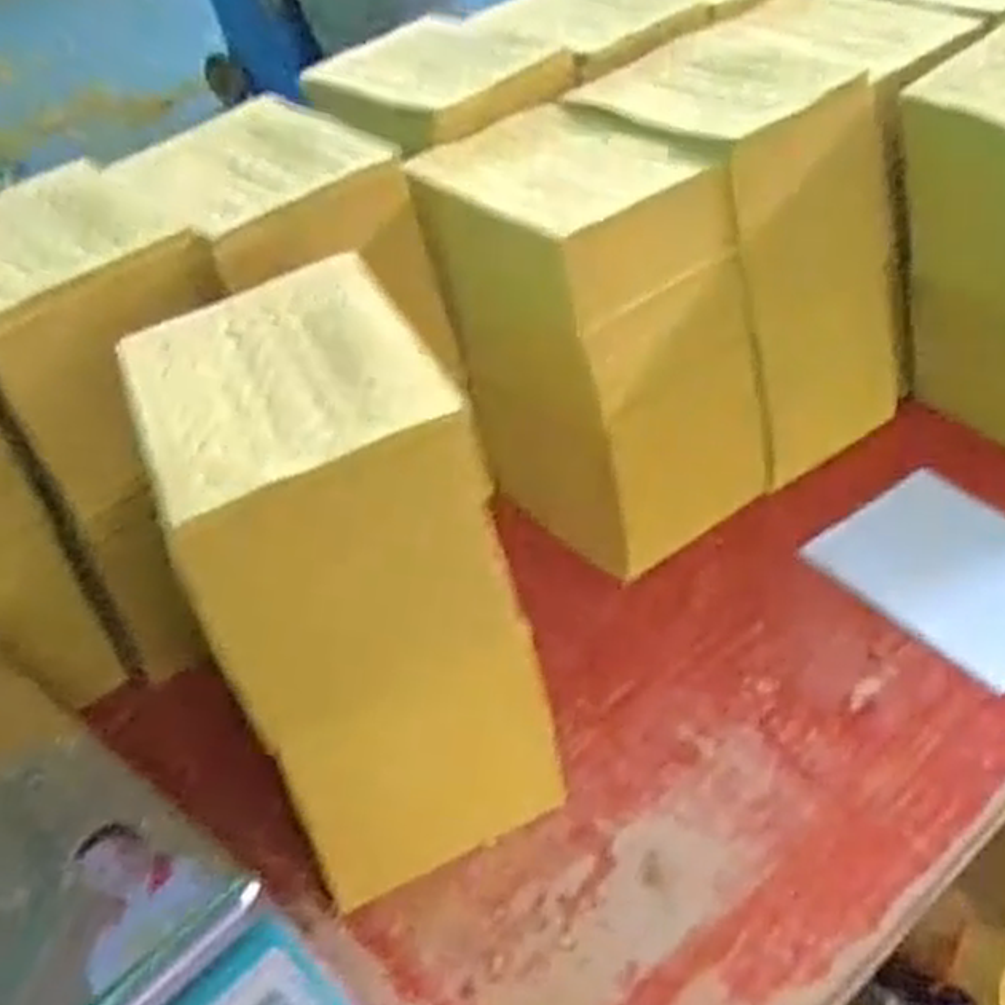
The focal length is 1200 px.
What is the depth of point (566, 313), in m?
0.669
